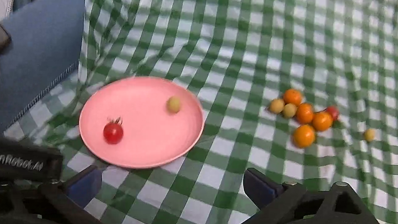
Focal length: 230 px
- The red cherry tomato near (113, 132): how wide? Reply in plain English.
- 1.3 inches, roughly.
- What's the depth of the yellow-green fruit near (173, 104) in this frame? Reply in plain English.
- 15.3 inches or so.
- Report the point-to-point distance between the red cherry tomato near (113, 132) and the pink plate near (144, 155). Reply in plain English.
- Approximately 2.3 inches.
